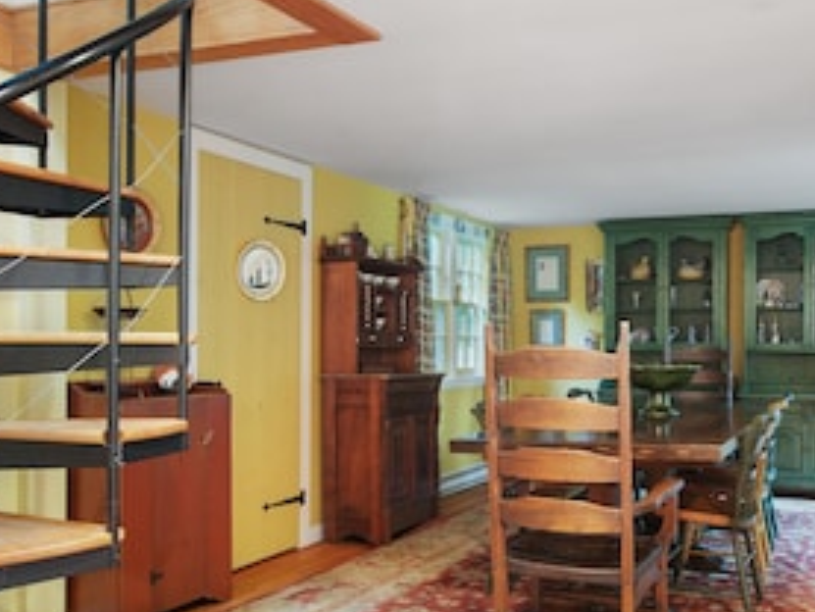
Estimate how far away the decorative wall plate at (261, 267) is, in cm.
464.8
